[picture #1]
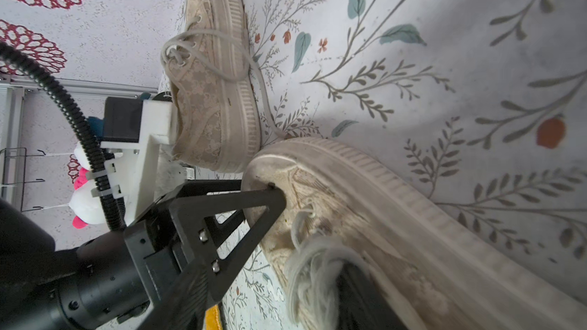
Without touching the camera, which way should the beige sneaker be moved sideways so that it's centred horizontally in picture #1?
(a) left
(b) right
(b) right
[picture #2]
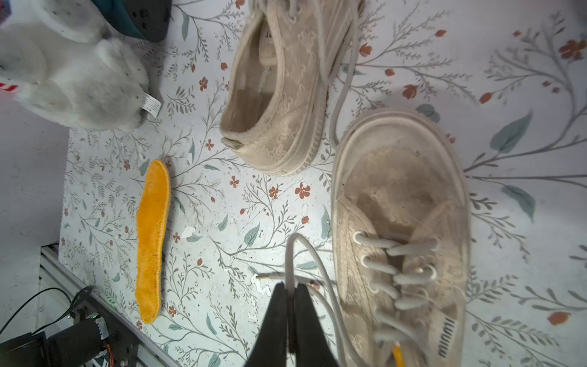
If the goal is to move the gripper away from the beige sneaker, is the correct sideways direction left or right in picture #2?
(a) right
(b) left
(b) left
